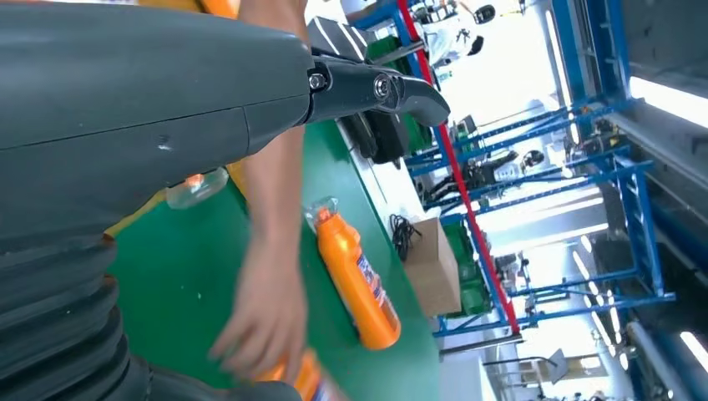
Q1. How far into the scene is the spot at pixel x=203, y=373, counting from the camera, in inches?
A1. 14.9

